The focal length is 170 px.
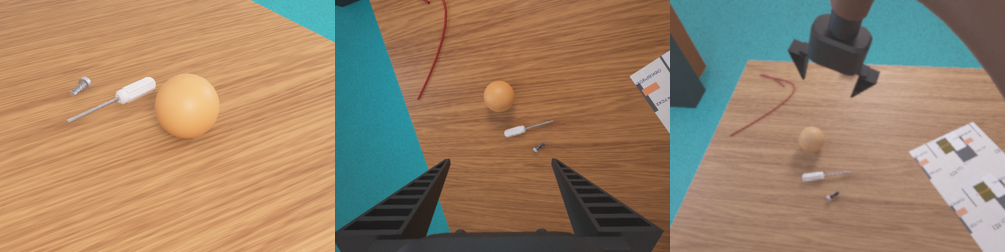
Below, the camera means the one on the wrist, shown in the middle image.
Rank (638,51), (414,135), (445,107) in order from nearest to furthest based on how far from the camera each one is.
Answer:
1. (638,51)
2. (445,107)
3. (414,135)

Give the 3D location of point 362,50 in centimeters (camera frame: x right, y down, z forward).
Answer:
(-107.4, -58.1, 128.3)

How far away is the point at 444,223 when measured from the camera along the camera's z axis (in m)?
1.78

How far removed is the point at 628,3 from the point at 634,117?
0.21 meters

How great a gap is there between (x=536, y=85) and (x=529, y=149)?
0.532 ft

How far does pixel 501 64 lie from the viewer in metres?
0.37

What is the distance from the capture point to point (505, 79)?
37.8 cm

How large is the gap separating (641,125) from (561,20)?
10.44 inches

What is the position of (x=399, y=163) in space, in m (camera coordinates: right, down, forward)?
(-0.991, 0.355, 1.634)

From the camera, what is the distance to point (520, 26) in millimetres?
331

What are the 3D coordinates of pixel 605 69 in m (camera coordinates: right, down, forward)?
(0.201, -0.110, 0.317)

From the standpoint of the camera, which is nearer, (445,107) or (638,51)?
(638,51)

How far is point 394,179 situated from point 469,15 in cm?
190.7

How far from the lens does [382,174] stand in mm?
1774

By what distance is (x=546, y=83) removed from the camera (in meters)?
0.36

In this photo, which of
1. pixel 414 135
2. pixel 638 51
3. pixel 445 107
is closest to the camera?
pixel 638 51

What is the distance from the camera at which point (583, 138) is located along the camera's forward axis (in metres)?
0.38

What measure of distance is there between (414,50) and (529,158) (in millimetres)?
397

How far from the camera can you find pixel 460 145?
1.575 feet

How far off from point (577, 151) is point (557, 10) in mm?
298

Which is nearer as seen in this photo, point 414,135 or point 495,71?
point 495,71

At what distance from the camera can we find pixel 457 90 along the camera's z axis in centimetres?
42.0
